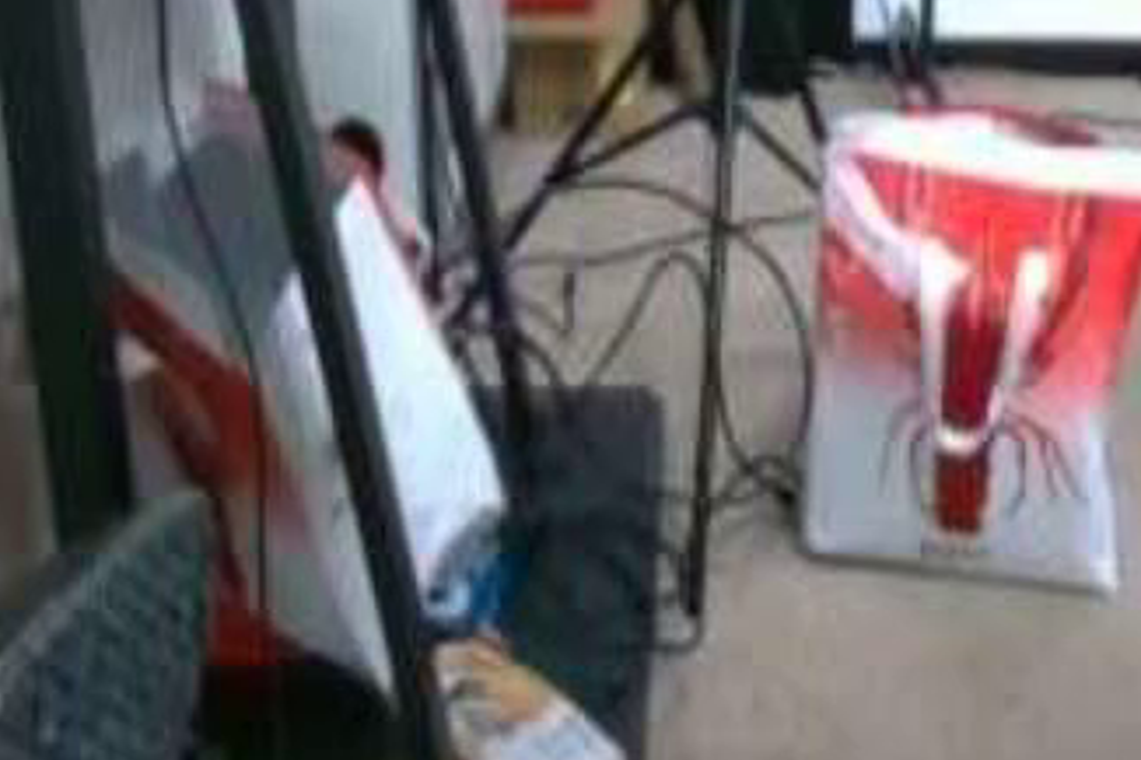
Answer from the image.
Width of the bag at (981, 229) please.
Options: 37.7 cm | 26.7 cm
26.7 cm
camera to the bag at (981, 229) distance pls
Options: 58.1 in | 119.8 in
58.1 in
